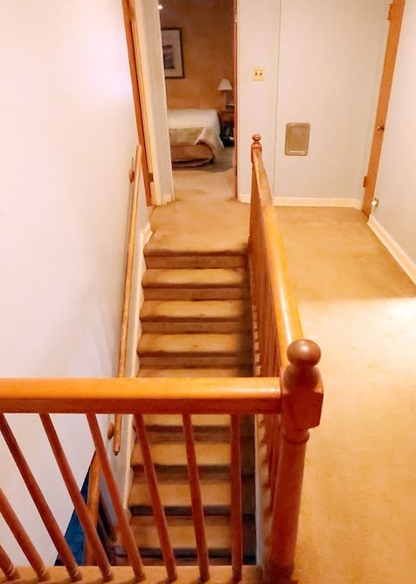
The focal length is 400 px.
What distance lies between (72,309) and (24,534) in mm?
1055

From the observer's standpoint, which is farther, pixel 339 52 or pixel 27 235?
pixel 339 52

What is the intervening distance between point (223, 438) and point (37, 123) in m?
2.31

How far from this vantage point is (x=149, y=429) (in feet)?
9.77

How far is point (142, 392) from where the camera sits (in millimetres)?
902

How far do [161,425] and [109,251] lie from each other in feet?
4.27

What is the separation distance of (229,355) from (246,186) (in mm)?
2213

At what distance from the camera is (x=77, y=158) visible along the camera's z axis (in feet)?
6.99

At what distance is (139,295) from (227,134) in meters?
5.33

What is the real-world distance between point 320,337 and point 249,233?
1.28 metres

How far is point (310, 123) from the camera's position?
4246 millimetres

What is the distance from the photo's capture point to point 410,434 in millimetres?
1841

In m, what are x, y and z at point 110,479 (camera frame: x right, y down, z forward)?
(-0.27, 0.53, 1.13)

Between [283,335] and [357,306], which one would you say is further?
[357,306]

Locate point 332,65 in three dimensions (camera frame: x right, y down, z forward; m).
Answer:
(1.23, -2.21, 4.01)

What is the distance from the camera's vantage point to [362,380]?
217cm

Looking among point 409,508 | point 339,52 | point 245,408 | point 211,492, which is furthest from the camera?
point 339,52

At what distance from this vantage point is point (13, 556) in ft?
4.98

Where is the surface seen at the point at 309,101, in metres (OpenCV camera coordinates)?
(1.04, -1.93, 4.16)

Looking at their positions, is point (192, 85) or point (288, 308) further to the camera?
point (192, 85)

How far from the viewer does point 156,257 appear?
3543 mm

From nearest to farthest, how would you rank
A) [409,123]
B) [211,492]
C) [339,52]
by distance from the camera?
[211,492] < [409,123] < [339,52]

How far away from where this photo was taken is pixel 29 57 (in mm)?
1656
